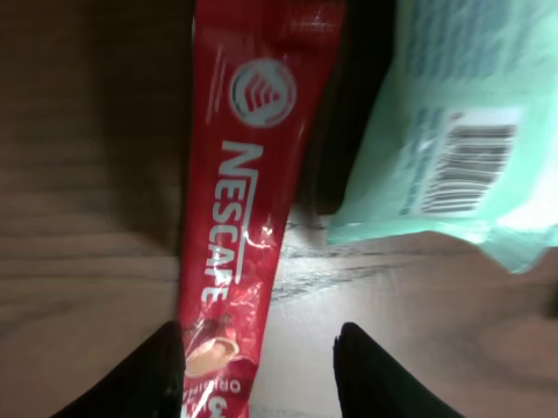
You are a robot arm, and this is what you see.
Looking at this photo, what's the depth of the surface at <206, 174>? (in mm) Roughly 93 millimeters.
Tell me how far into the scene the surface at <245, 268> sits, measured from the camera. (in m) I'd estimate 0.104 meters.
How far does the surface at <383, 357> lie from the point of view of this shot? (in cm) Roughly 7.5 centimeters.
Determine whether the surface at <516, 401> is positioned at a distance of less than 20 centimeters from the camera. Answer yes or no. yes
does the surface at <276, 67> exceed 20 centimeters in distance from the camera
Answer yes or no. no
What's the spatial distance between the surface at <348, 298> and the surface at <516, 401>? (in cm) roughly 8.4 centimeters
